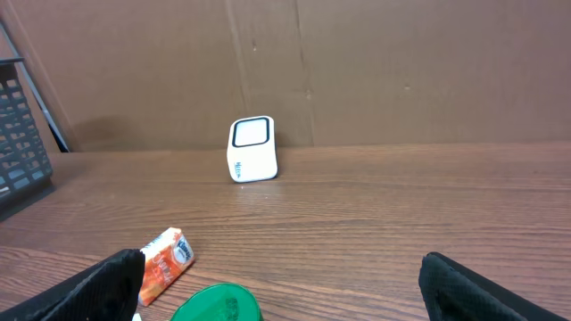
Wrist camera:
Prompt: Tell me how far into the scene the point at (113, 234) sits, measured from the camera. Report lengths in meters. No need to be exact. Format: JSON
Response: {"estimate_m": 0.46}

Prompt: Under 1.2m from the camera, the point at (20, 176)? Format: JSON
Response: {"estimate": true}

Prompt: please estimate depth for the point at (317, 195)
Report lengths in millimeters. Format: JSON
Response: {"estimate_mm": 468}

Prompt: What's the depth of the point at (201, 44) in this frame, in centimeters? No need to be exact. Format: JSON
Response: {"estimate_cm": 63}

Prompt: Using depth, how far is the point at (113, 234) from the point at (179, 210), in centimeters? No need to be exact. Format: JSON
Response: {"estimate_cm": 11}

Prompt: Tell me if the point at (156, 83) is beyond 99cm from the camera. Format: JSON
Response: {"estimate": false}

